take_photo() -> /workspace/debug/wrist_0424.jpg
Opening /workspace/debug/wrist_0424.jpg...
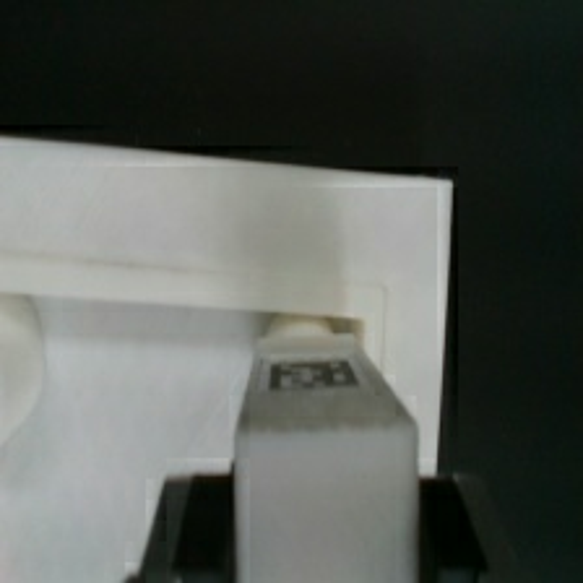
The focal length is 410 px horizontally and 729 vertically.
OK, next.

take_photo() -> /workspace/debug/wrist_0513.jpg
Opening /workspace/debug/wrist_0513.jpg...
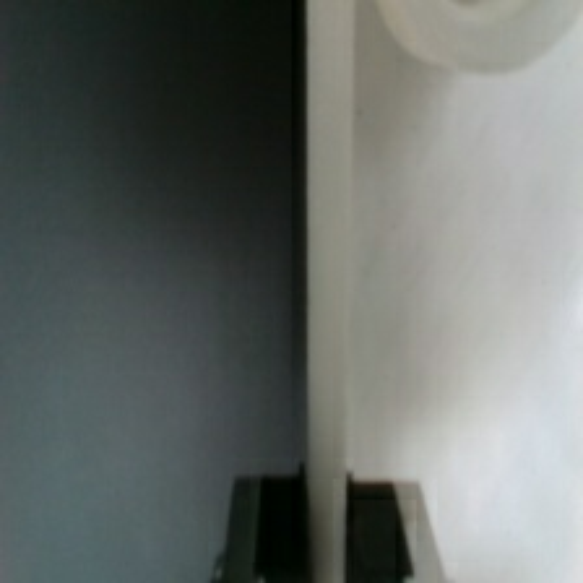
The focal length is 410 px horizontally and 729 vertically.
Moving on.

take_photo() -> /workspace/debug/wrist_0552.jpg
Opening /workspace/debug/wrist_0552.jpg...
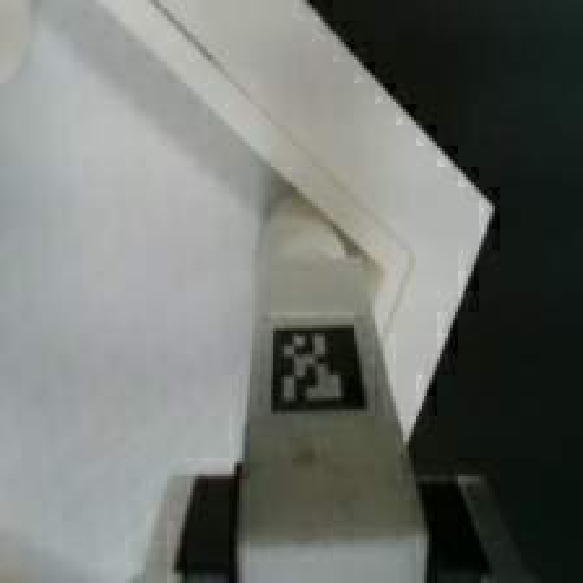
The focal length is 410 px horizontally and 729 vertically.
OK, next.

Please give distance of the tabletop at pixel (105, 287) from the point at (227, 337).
4.6 centimetres.
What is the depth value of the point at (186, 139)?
14.7 centimetres.
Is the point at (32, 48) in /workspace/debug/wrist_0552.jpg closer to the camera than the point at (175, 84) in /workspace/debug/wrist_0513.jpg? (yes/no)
No.
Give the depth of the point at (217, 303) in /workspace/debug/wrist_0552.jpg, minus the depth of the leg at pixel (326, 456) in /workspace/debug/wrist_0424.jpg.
9.4 centimetres.
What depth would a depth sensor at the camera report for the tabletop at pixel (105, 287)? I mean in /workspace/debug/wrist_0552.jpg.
15.3 centimetres.
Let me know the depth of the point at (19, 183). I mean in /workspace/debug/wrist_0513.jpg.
9.8 centimetres.
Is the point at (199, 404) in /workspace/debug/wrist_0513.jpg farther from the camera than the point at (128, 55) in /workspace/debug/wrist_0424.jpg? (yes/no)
No.
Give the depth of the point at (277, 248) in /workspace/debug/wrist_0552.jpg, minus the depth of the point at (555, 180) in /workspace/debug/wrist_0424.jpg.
-2.8 centimetres.
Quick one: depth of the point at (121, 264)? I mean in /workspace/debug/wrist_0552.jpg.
15.2 centimetres.
